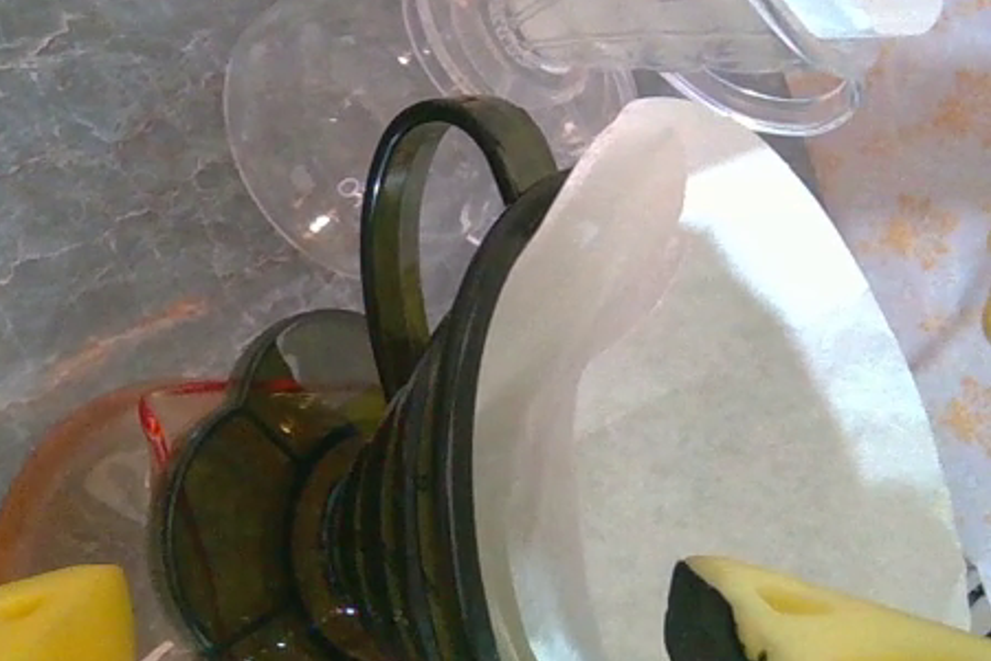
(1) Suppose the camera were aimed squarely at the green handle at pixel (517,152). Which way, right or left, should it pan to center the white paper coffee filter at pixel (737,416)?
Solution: Right
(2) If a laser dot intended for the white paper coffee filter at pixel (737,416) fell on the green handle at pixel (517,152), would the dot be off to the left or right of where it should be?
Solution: Left
